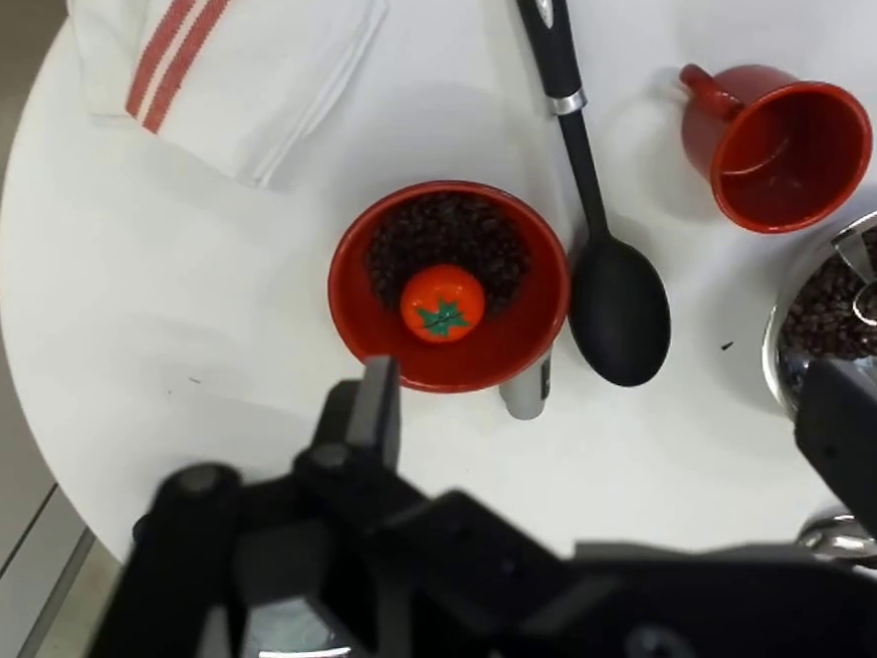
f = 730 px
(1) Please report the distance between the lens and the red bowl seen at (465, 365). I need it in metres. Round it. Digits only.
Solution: 0.52
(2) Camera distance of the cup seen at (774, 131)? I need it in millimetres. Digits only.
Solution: 464
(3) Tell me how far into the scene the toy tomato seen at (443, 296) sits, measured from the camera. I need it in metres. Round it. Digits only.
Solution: 0.51
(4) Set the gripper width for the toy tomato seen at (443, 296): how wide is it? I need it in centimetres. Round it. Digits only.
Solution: 6
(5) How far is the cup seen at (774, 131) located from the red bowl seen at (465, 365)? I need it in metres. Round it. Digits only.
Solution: 0.26
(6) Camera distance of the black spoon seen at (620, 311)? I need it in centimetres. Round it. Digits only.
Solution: 54
